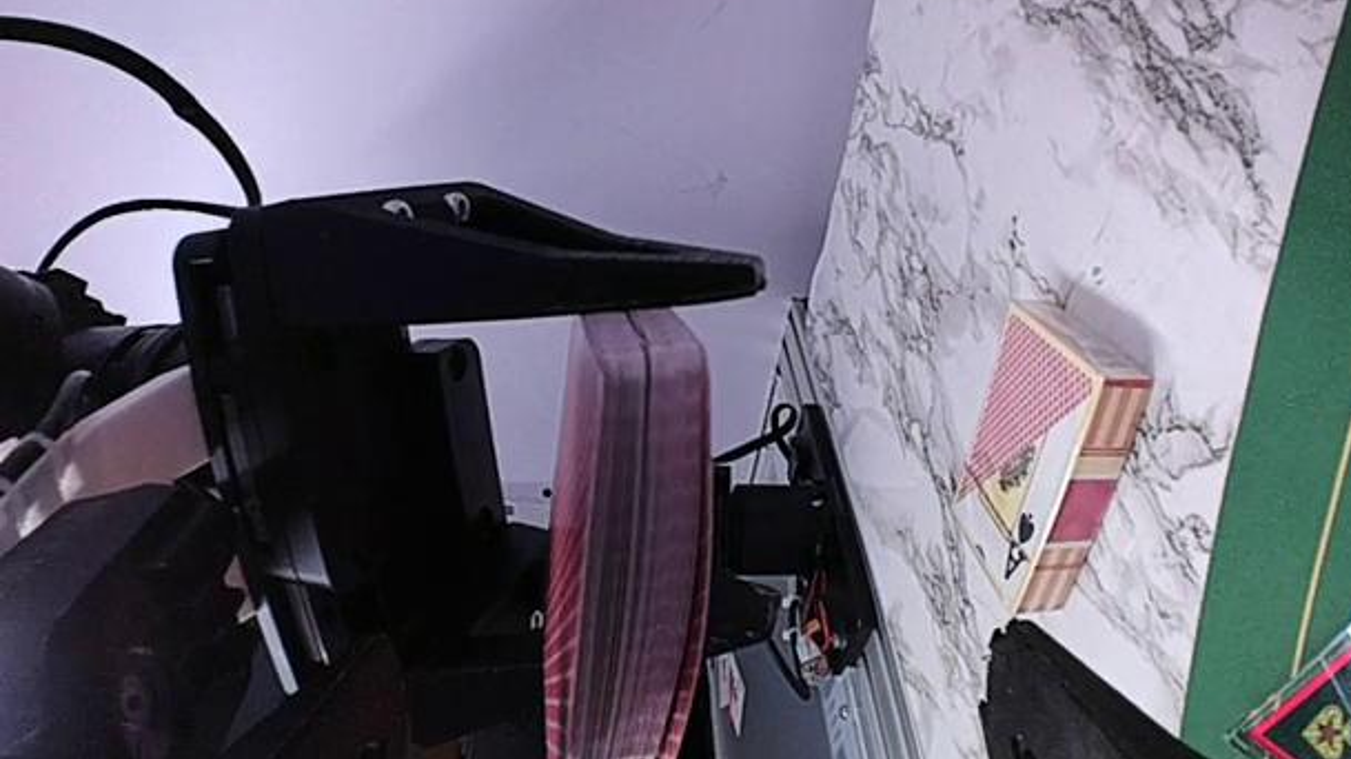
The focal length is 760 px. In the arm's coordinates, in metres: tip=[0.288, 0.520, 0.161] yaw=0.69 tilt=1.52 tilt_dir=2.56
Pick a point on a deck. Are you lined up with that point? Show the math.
Deck: pixel (633, 544)
Where the gripper would land if lowered straight down: (699, 680)
Offset right in the picture ≈ 0.018 m, after correcting for the viewing angle (in raw pixels, the point is left of the landing spot)
Offset up in the picture ≈ 0.011 m
Picture right, in the arm's axes = (cos(yaw), sin(yaw)) = (cos(0.69), sin(0.69)) = (0.771, 0.637)
Picture up, in the arm's axes = (-sin(yaw), cos(yaw)) = (-0.637, 0.771)
Move = offset right × picture right + offset up × picture up = 0.018 × (0.771, 0.637) + 0.011 × (-0.637, 0.771) = (0.007, 0.020) m
Target = tip + move = (0.288, 0.520) + (0.007, 0.020) = (0.295, 0.540) m
Distance to move = √(0.007² + 0.020²) = 0.021 m
Lined up (within 0.02 m)? 0.021 ≥ 0.02, so no
